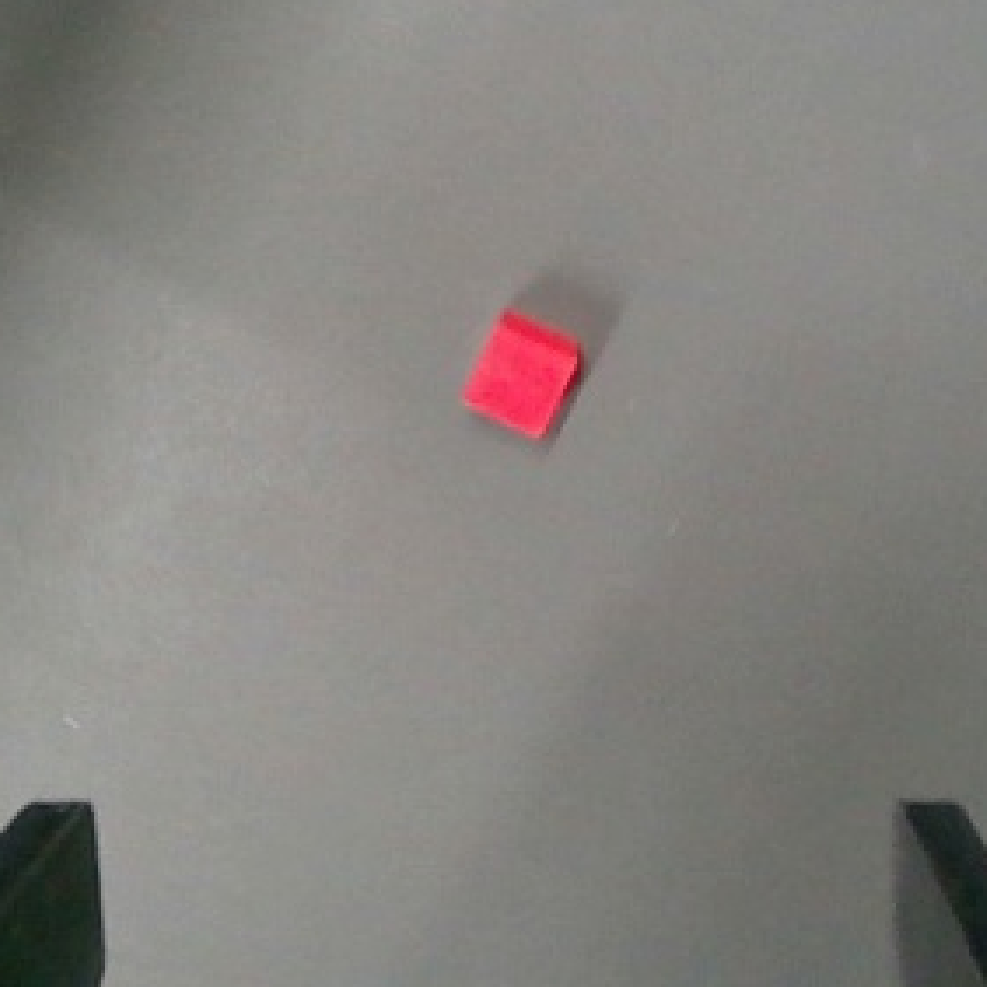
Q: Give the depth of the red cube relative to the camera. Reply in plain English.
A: It's roughly 57 cm from the lens.
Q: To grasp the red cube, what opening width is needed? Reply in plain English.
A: Close to 4 cm.
